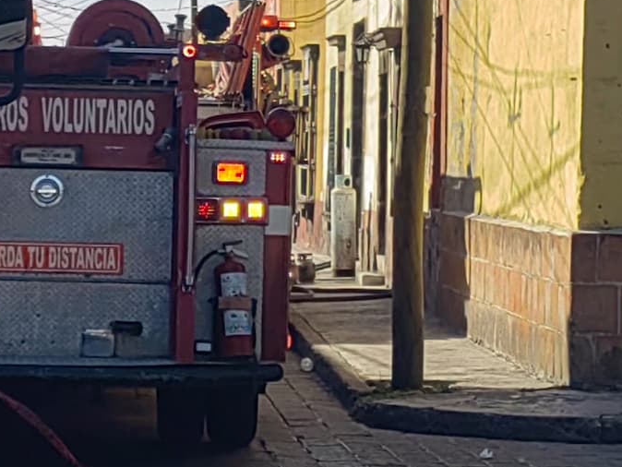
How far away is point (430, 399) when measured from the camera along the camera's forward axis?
1114 centimetres

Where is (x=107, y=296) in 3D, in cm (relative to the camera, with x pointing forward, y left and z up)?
(888, 108, -33)

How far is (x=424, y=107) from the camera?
38.0ft

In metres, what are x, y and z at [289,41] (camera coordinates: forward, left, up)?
(11.65, 0.15, 1.32)

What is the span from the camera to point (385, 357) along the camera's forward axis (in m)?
13.4

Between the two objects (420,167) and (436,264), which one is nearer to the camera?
(420,167)

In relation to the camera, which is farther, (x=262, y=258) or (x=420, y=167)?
(x=420, y=167)

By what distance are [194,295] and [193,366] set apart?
37cm

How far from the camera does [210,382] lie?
882 centimetres

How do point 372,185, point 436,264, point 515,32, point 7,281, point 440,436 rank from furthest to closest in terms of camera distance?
point 372,185, point 436,264, point 515,32, point 440,436, point 7,281

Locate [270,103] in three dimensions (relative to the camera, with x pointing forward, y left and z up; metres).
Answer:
(11.81, 0.28, 0.91)

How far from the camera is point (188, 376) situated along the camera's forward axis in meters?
8.78

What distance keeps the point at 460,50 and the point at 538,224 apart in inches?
152

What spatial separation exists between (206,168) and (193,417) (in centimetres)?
165

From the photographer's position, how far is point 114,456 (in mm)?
9608

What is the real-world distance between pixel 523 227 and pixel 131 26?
4.09m

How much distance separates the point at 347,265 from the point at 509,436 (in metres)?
12.0

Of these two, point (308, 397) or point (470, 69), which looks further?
point (470, 69)

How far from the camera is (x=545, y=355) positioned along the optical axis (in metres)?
12.2

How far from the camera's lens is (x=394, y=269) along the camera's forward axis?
462 inches

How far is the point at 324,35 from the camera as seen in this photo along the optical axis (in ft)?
98.8

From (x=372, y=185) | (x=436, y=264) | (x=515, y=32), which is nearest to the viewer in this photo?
(x=515, y=32)

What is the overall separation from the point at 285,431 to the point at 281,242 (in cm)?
208
